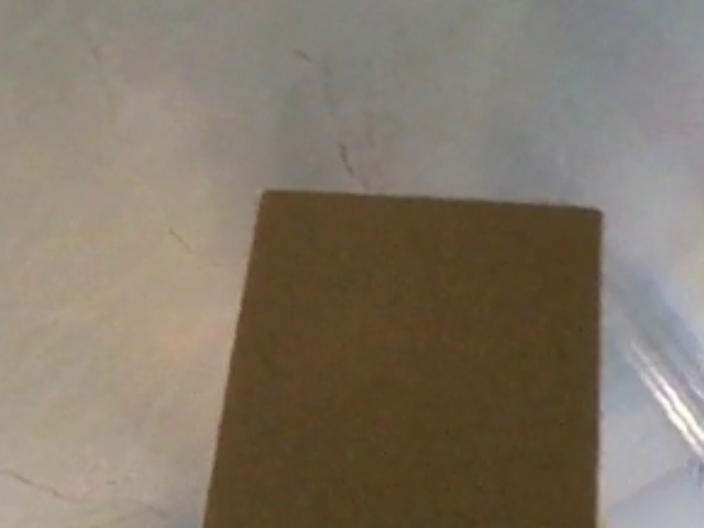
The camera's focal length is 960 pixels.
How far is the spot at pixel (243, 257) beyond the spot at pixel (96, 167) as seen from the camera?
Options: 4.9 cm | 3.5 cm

3.5 cm

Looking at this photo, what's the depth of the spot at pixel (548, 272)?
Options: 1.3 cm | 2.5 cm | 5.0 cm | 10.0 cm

10.0 cm

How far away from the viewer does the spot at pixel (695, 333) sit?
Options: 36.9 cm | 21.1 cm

36.9 cm

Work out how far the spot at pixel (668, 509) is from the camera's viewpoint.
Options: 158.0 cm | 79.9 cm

79.9 cm

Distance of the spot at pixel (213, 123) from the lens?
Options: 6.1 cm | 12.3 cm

12.3 cm

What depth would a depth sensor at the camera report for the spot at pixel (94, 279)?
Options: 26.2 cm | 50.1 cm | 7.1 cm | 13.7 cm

13.7 cm

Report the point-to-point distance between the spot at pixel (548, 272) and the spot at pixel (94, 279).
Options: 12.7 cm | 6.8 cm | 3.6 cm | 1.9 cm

6.8 cm

